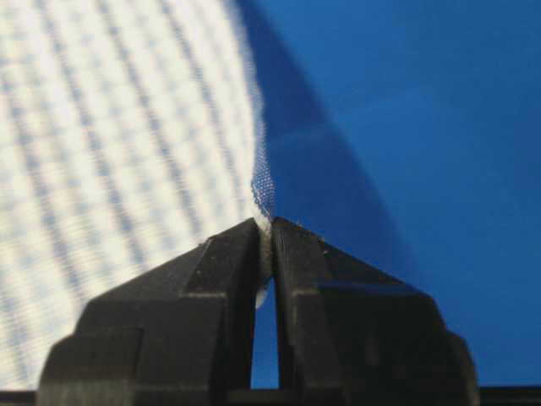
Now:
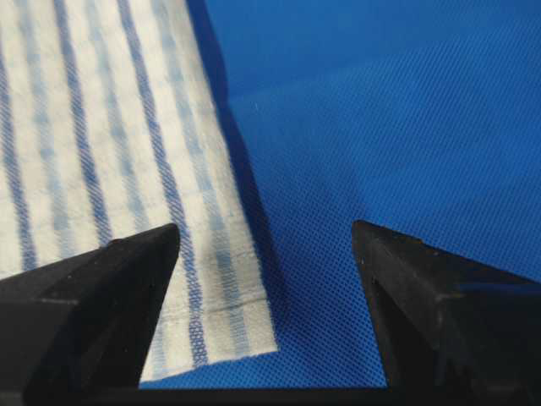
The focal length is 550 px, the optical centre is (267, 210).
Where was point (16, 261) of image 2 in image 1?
out of view
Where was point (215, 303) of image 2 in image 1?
out of view
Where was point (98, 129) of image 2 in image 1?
out of view
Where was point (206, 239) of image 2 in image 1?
out of view
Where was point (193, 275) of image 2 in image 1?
out of view
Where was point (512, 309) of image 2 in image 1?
on the gripper
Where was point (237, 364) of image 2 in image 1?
out of view
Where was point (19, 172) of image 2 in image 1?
out of view
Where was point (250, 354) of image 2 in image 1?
out of view
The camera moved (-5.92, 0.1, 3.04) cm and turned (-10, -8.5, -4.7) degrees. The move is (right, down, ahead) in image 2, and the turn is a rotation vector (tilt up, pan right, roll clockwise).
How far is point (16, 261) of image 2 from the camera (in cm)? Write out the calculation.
Match in image 1: out of view, so can't triangulate
Depth by eye ≈ 18.8 cm
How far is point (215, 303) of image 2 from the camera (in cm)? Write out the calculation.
Match in image 1: out of view, so can't triangulate
Depth by eye ≈ 18.1 cm
